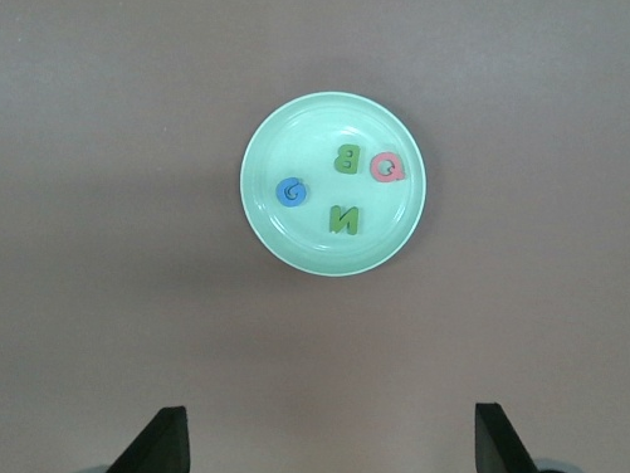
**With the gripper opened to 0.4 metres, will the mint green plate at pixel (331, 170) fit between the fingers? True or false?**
true

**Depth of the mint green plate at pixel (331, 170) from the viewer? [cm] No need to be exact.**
54 centimetres

